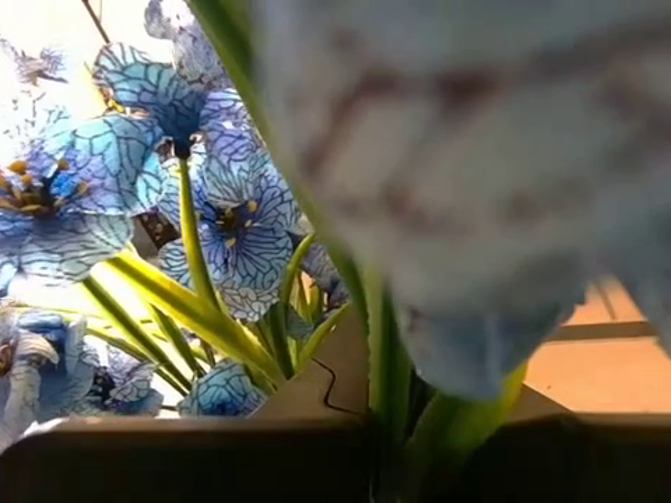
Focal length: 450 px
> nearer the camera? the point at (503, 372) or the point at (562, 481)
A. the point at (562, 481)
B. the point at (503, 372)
A. the point at (562, 481)
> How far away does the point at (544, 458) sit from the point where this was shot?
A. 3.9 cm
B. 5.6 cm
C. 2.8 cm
A. 3.9 cm
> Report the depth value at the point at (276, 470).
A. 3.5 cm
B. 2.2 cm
A. 3.5 cm
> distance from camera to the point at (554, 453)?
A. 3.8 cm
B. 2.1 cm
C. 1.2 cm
A. 3.8 cm
